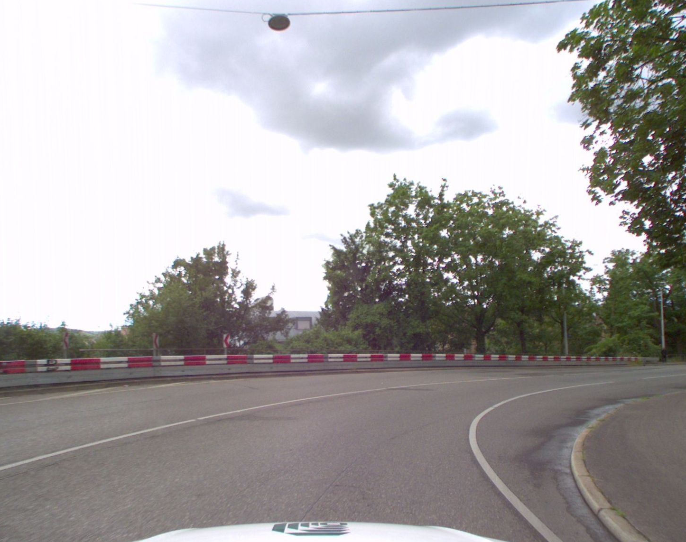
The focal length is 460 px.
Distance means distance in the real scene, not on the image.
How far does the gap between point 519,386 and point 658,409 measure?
6478 mm

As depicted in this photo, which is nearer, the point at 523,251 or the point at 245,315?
the point at 245,315

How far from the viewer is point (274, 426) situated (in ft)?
27.1

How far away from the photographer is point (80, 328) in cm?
1730

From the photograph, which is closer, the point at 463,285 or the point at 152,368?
the point at 152,368

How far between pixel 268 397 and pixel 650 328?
66164 millimetres

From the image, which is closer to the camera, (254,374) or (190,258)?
(254,374)

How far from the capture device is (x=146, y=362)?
47.9ft

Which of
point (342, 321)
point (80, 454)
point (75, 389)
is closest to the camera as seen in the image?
point (80, 454)

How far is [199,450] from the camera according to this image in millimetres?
6098

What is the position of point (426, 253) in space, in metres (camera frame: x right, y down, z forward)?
(5.06, -0.92, 29.92)

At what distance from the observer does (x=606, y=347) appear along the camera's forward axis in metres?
48.7

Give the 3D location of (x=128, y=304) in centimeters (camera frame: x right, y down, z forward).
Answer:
(-1203, 180, 2477)

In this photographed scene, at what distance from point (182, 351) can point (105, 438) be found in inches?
506

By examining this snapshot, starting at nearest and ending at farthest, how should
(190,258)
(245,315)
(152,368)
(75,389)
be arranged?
(75,389) < (152,368) < (245,315) < (190,258)

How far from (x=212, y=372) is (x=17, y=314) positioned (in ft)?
21.9

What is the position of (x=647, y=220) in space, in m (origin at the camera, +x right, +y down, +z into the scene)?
(10.50, -1.58, 17.55)

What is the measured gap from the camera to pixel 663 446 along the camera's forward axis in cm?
666

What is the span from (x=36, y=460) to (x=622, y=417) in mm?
10905

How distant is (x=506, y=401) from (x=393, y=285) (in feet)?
64.4

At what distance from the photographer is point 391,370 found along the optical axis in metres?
22.8

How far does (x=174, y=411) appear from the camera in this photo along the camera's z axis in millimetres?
9423

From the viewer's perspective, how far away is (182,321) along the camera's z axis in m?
19.6
